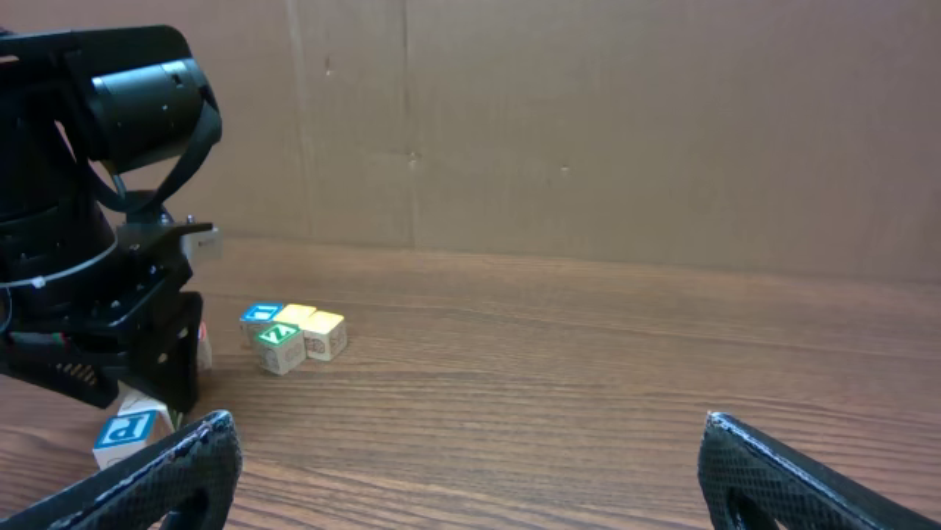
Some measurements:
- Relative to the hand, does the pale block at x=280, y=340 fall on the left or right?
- Left
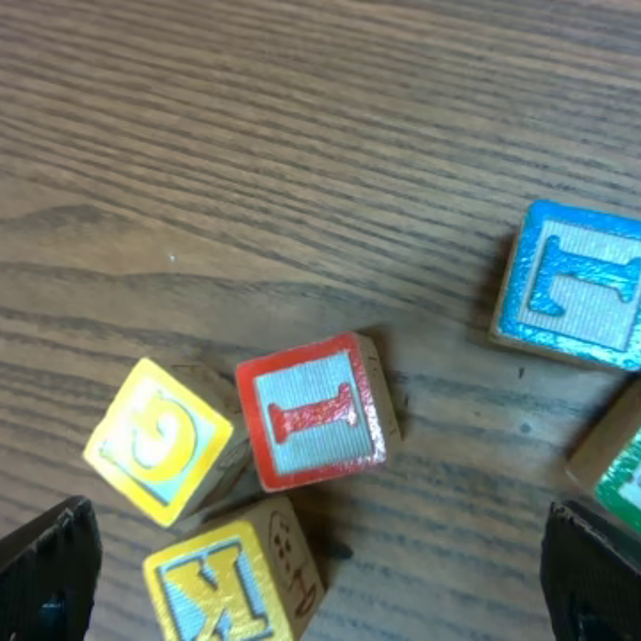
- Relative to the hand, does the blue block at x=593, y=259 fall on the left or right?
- Right
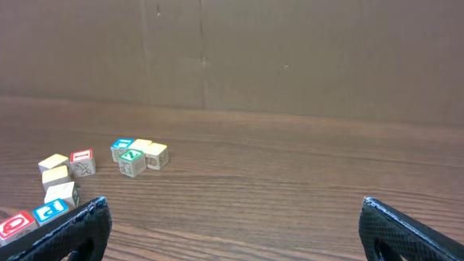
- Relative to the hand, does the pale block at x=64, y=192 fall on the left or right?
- Left
